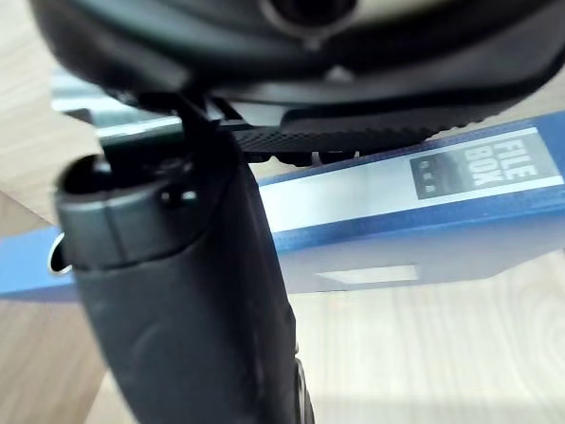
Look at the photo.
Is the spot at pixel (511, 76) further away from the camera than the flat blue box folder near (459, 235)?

no

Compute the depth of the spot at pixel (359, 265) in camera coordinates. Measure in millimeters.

142 millimeters

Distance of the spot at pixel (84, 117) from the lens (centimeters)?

5.6 centimeters

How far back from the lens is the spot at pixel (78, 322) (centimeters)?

33.1 centimeters

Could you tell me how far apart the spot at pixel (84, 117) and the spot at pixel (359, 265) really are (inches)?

4.8 inches

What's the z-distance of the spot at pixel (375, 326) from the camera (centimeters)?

25.2 centimeters

